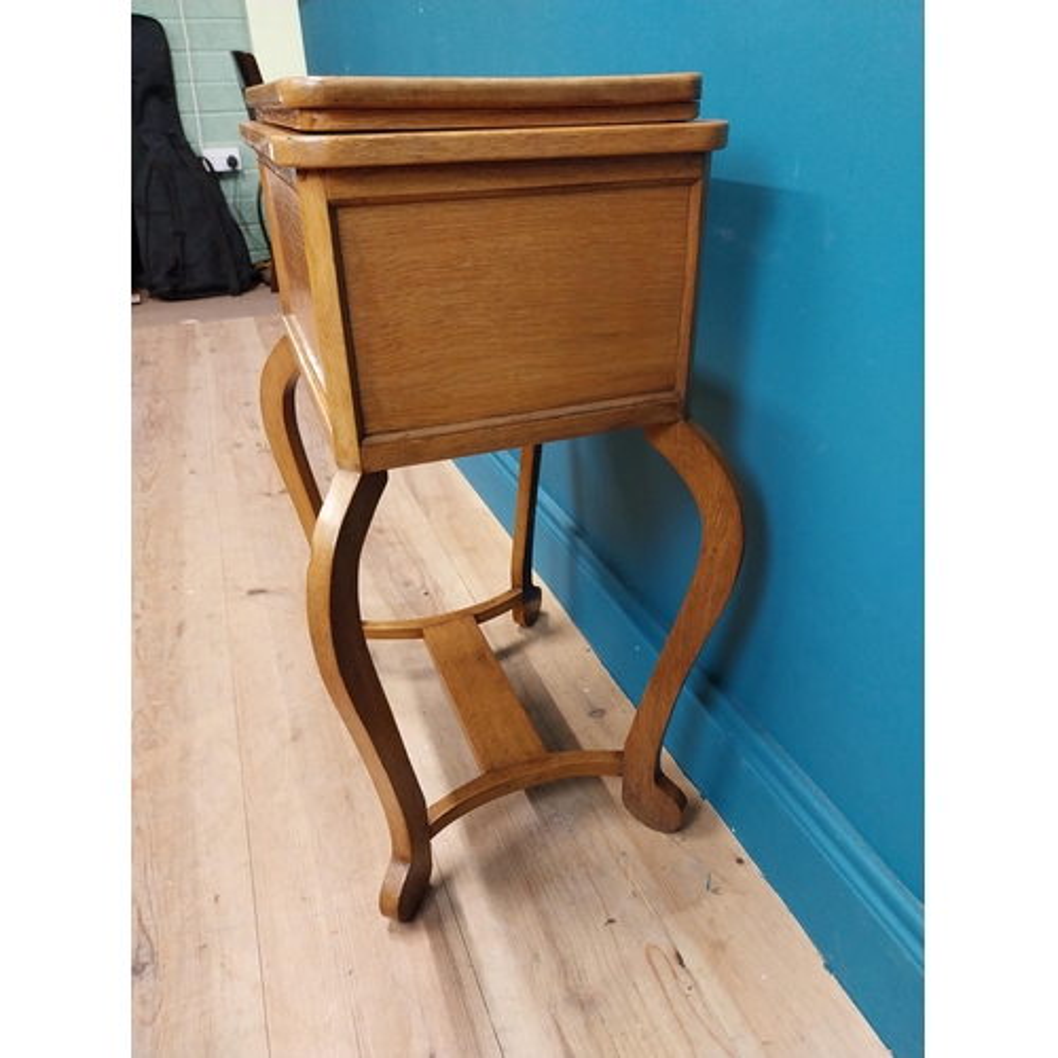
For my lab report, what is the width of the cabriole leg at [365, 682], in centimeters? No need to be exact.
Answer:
4 centimeters
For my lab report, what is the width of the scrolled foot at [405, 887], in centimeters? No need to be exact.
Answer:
5 centimeters
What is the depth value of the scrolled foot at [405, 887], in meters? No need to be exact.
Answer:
1.35 meters
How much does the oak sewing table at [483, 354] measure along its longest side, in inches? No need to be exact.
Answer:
28 inches
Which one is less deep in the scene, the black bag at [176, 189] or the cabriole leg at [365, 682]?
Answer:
the cabriole leg
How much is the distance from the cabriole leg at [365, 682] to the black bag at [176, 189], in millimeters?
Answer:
3165 millimeters
